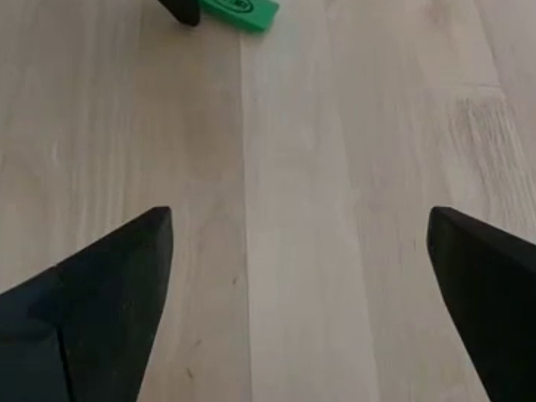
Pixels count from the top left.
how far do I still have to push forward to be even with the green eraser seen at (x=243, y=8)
142 mm

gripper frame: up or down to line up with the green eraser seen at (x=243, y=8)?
up

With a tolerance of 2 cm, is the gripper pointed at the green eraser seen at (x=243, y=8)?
no

